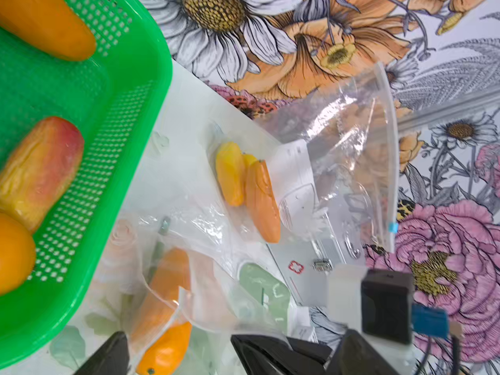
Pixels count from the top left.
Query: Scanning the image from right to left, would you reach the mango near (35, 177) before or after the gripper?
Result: after
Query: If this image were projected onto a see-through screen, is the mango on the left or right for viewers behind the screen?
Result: right
